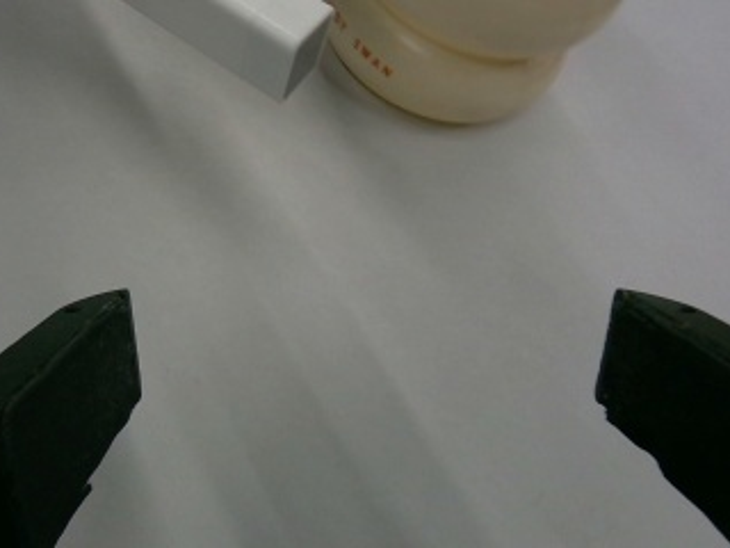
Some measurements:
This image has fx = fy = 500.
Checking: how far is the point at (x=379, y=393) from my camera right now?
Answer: 5.9 inches
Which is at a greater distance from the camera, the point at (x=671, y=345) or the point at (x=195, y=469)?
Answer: the point at (x=195, y=469)
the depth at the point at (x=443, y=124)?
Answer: 7.9 inches
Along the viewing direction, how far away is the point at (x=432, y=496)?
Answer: 5.6 inches
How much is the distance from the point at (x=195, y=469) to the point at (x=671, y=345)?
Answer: 4.3 inches
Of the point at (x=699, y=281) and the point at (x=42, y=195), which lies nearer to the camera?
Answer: the point at (x=42, y=195)
